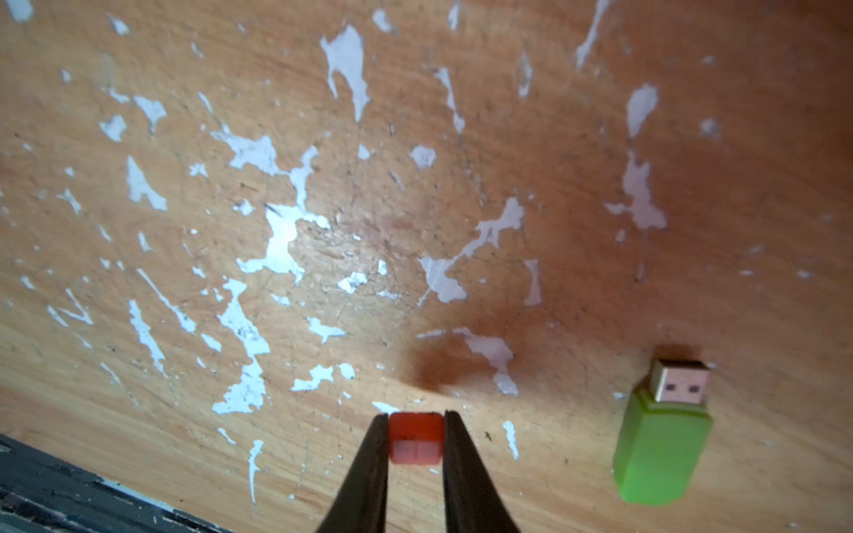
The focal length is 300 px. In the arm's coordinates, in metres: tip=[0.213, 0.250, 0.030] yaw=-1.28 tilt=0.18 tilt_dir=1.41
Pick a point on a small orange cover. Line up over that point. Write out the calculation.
Small orange cover: pixel (415, 437)
Where the gripper would land: (419, 430)
Gap right in the image ≈ 0.000 m
Gap up in the image ≈ 0.003 m
Image right, in the arm's axes = (cos(yaw), sin(yaw)) = (cos(-1.28), sin(-1.28)) = (0.287, -0.958)
Image up, in the arm's axes = (-sin(yaw), cos(yaw)) = (0.958, 0.287)
Move = gap right × image right + gap up × image up = 0.000 × (0.287, -0.958) + 0.003 × (0.958, 0.287) = (0.003, 0.001) m
Goal = tip + move = (0.213, 0.250) + (0.003, 0.001) = (0.216, 0.251) m
Length of the move = √(0.003² + 0.001²) = 0.003 m
Lined up before moving (within 0.02 m)? 0.003 < 0.02, so yes
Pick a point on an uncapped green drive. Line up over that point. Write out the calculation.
Uncapped green drive: pixel (660, 443)
Where the gripper would land: (419, 430)
Gap right in the image ≈ 0.075 m
Gap up in the image ≈ -0.001 m
Image right, in the arm's axes = (cos(yaw), sin(yaw)) = (cos(-1.28), sin(-1.28)) = (0.287, -0.958)
Image up, in the arm's axes = (-sin(yaw), cos(yaw)) = (0.958, 0.287)
Move = gap right × image right + gap up × image up = 0.075 × (0.287, -0.958) + (-0.001) × (0.958, 0.287) = (0.021, -0.072) m
Goal = tip + move = (0.213, 0.250) + (0.021, -0.072) = (0.234, 0.178) m
Length of the move = √(0.021² + (-0.072)²) = 0.075 m
Lined up before moving (within 0.02 m)? 0.075 ≥ 0.02, so no
